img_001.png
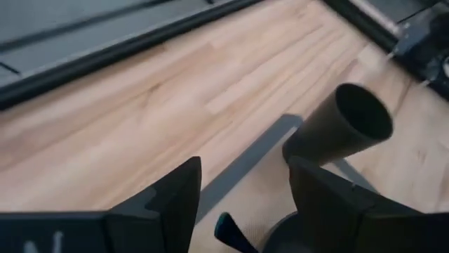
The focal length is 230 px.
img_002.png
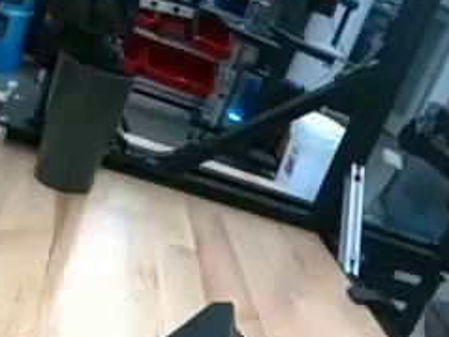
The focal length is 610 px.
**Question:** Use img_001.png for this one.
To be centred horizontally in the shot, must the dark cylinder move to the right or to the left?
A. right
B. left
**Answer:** B

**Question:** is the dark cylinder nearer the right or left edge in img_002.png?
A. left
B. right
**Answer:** A

